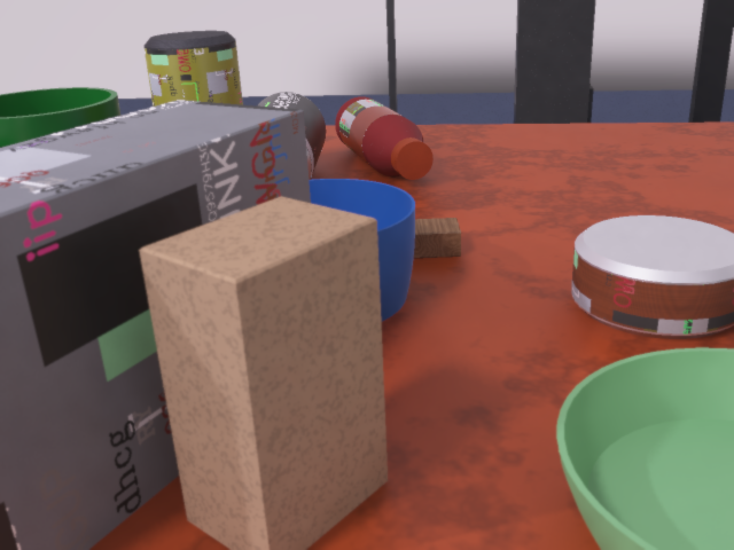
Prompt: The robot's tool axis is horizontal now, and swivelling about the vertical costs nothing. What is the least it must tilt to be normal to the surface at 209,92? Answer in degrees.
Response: 0

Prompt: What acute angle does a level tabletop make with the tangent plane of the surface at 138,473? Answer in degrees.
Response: 90

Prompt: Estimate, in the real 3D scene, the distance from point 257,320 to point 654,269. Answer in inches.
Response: 8.6

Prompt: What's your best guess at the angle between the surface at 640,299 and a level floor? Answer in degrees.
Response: 90

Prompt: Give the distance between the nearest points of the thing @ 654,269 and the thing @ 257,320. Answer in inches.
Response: 6.0

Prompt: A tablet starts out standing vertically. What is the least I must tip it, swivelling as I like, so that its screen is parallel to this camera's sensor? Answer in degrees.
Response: 24

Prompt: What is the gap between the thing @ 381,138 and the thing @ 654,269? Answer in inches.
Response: 7.6

